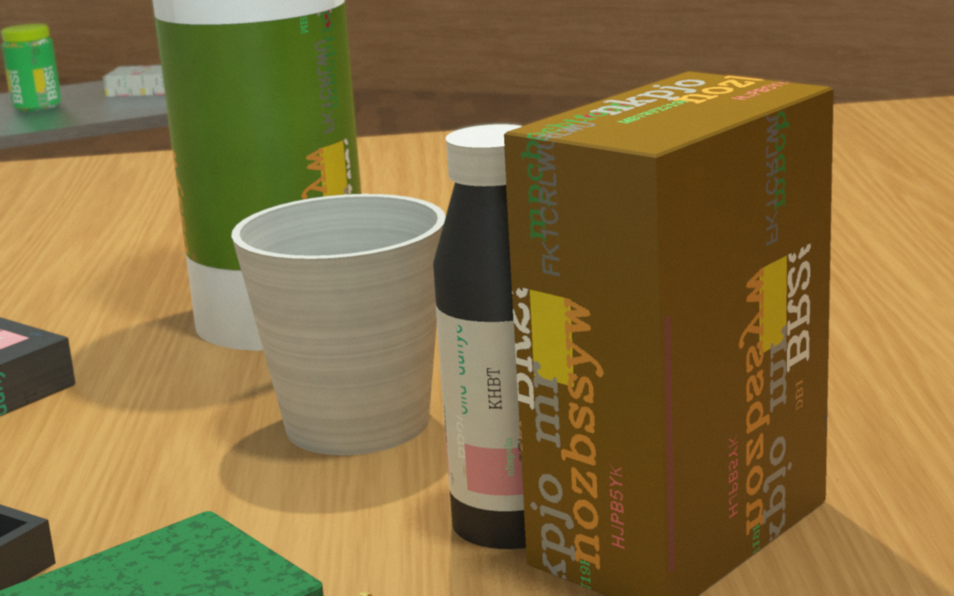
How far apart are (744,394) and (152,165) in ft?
2.204

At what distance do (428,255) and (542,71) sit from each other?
139.27 inches

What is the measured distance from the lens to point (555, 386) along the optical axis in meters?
0.494

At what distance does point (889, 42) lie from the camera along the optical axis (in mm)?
3694

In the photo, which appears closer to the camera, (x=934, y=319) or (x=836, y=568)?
(x=836, y=568)

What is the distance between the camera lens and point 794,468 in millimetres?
536

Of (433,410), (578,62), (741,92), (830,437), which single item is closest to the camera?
(741,92)

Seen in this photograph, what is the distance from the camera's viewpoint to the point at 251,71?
2.258 ft

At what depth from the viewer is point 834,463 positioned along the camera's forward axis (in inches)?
23.11

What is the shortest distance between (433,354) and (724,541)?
0.167 meters

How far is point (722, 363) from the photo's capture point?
0.488 meters

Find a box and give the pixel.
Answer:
(671, 327)

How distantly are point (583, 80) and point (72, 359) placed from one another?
3395 mm

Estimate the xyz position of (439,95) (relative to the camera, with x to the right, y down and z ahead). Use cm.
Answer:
(-10.2, -54.6, 417.6)

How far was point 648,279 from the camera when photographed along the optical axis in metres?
0.455

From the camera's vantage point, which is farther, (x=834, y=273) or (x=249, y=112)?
(x=834, y=273)

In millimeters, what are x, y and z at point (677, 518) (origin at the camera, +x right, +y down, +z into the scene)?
(63, 69, 485)

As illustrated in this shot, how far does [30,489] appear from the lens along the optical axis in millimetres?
607
